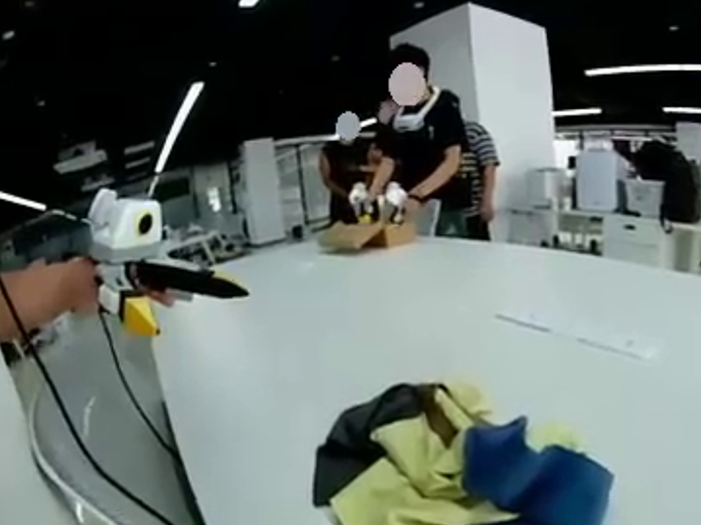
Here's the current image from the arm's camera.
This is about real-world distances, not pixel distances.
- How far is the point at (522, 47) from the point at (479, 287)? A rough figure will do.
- Roughly 323 centimetres
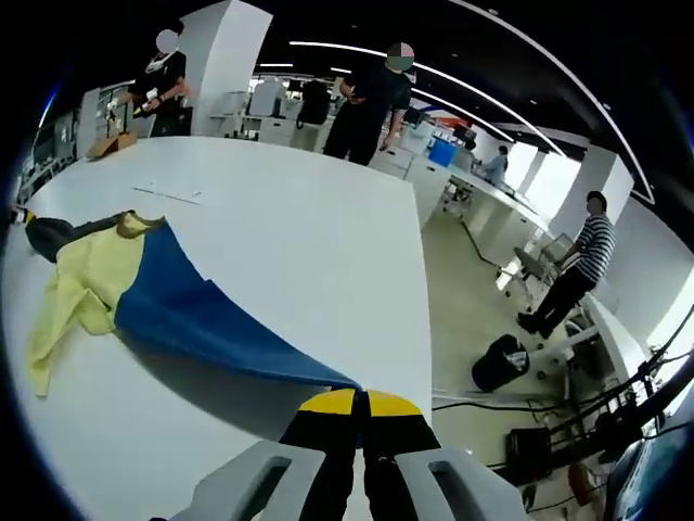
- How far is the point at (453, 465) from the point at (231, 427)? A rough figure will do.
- Roughly 17 centimetres
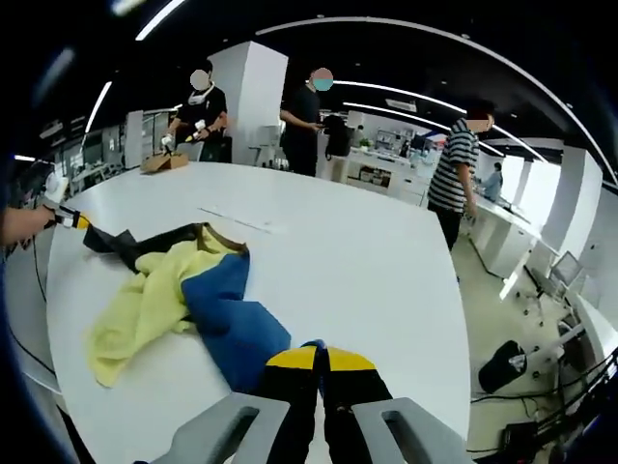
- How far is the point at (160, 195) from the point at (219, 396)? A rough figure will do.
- Roughly 78 centimetres
